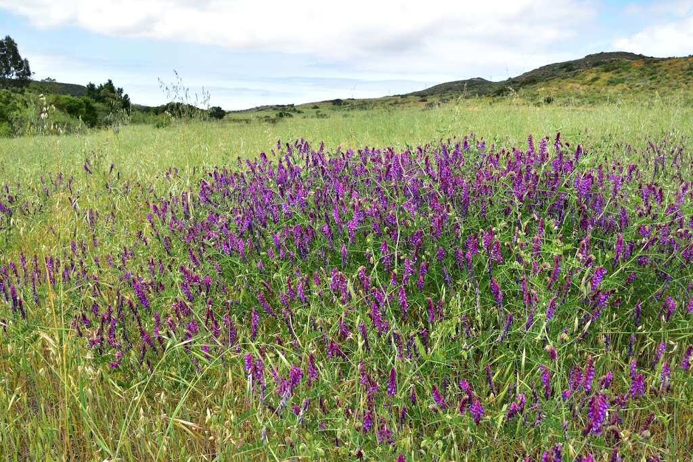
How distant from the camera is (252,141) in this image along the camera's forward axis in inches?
396

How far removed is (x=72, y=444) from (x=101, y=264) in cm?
169

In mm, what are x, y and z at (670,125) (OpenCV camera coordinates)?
(5649, -1842, 8086)

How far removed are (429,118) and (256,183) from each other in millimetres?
9371

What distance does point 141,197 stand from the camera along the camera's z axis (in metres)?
4.96

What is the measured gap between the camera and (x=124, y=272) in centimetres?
284

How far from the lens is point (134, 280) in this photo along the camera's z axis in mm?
2375

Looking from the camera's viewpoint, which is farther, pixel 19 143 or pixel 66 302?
pixel 19 143

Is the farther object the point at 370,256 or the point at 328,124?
the point at 328,124

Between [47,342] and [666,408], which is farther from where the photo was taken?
[47,342]

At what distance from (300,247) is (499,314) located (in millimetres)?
1109

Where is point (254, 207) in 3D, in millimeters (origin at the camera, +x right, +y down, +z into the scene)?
(-619, -159, 3105)

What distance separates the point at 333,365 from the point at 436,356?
1.50 feet

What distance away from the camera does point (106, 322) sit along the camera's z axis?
2328 mm

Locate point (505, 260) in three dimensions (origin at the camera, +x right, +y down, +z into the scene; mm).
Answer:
(775, 145, 2254)

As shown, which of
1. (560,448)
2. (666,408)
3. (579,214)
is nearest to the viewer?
(560,448)

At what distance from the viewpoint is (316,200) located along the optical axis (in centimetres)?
298

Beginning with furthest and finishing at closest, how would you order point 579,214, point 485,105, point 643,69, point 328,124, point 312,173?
point 643,69
point 485,105
point 328,124
point 312,173
point 579,214

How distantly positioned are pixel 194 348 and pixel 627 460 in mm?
1714

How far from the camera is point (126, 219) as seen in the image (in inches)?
168

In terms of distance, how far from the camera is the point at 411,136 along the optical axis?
929cm

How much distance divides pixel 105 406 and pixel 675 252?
2.67 m

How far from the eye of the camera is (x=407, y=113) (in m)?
14.6
